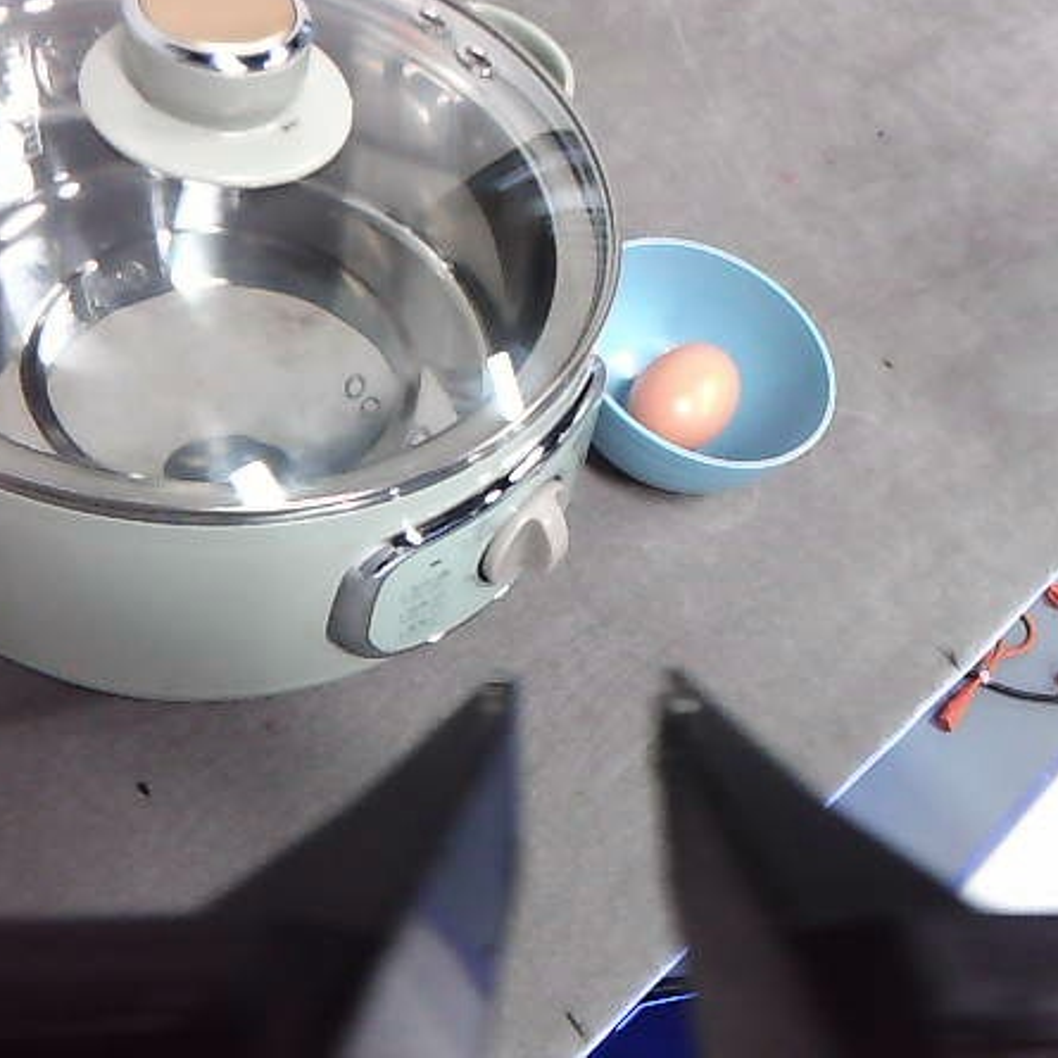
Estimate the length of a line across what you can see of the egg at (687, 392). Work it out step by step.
True size ≈ 4.3 cm
Edges: (655, 360), (724, 429)
Size in the image = √((724 - 655)² + (429 - 360)²) = 98 px
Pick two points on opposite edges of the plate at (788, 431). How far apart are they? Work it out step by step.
True size ≈ 10.7 cm
Edges: (708, 492), (726, 252)
Size in the image = √((726 - 708)² + (492 - 252)²) = 241 px
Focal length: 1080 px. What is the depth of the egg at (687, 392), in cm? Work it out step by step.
Distance = focal length × true size / size in the image = 1080 × 4.3 / 98 = 47.4 cm
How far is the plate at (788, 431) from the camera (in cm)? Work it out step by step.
Distance = focal length × true size / size in the image = 1080 × 10.7 / 241 = 48.0 cm
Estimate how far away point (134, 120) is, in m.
0.28
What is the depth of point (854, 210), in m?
0.60
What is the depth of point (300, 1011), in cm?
6.2
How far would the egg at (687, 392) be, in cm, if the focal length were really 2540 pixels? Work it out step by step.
Distance = focal length × true size / size in the image = 2540 × 4.3 / 98 = 111.4 cm
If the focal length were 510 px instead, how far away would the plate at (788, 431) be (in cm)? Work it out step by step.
Distance = focal length × true size / size in the image = 510 × 10.7 / 241 = 22.6 cm
